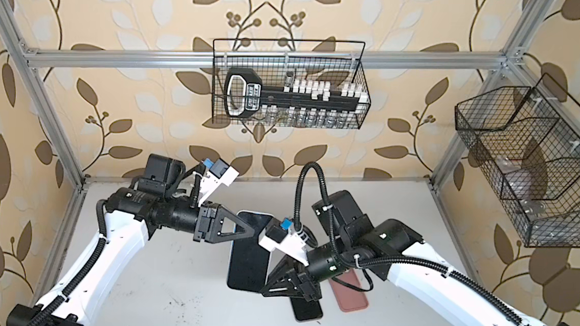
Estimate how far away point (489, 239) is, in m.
1.013
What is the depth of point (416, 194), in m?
1.204
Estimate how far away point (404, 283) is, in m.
0.523
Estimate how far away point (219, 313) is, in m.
0.935
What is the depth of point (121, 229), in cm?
54.4
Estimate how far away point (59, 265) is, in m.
1.055
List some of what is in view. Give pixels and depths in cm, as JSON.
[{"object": "side wire basket", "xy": [515, 137], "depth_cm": 87.8}]
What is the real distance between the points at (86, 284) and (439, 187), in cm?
117.6
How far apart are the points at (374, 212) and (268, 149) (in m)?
0.379
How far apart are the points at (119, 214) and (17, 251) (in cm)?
54.4
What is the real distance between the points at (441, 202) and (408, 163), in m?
0.170
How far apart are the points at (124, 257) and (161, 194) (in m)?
0.139
